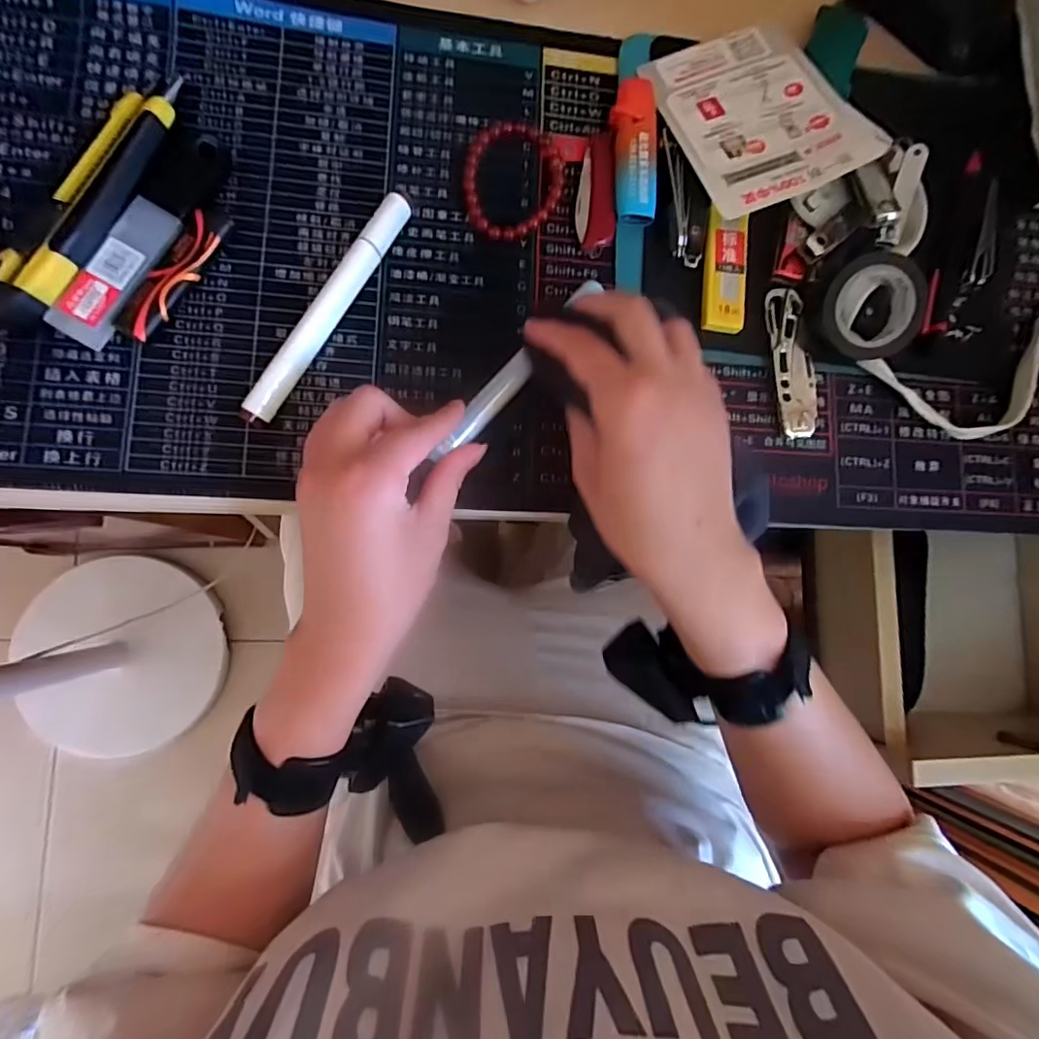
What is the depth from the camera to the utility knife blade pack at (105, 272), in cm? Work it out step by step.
Edges: (167, 211), (69, 338)
Real size across the view ~ 8.3 cm
Size in pixels = sqrt((167 - 69)**2 + (338 - 211)**2) = 160 px
Focal length ~ 550 px
Distance from the camera = focal length * real size / size in pixels = 550 * 8.3 / 160 = 28.5 cm
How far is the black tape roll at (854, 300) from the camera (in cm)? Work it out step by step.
Edges: (872, 251), (872, 360)
Real size across the view ~ 6.3 cm
Size in pixels = 360 - 251 = 109 px
Distance from the camera = focal length * real size / size in pixels = 550 * 6.3 / 109 = 31.8 cm
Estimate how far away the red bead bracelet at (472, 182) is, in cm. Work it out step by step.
Edges: (513, 122), (513, 242)
Real size across the view ~ 7.0 cm
Size in pixels = 242 - 122 = 120 px
Distance from the camera = focal length * real size / size in pixels = 550 * 7.0 / 120 = 32.1 cm
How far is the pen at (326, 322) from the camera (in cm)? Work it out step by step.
Edges: (405, 197), (250, 421)
Real size across the view ~ 14.7 cm
Size in pixels = sqrt((405 - 250)**2 + (421 - 197)**2) = 272 px
Distance from the camera = focal length * real size / size in pixels = 550 * 14.7 / 272 = 29.7 cm
